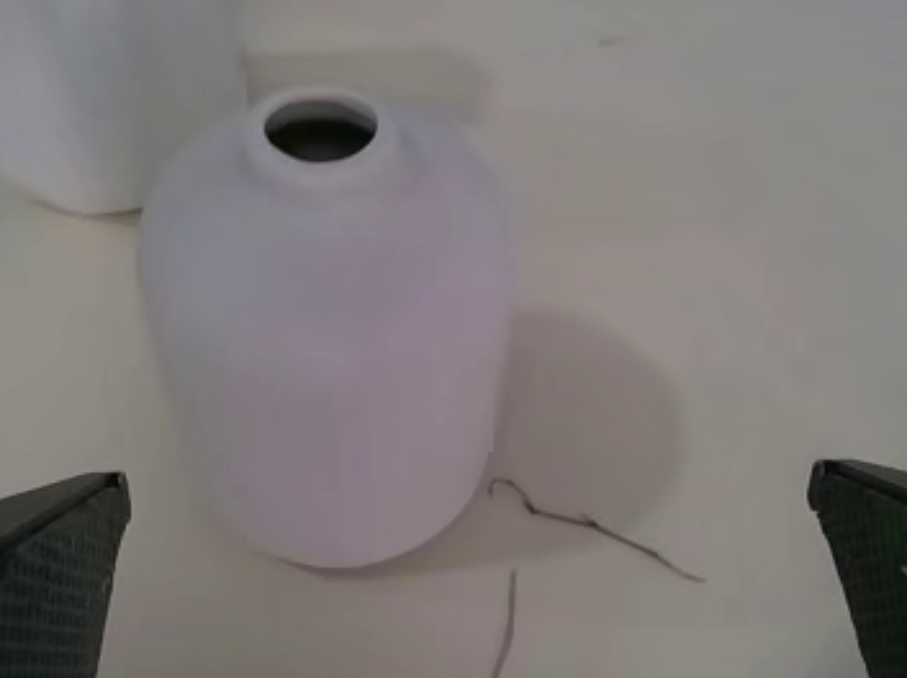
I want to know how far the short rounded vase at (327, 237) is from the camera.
That's 6.9 inches.
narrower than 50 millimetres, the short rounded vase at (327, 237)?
No
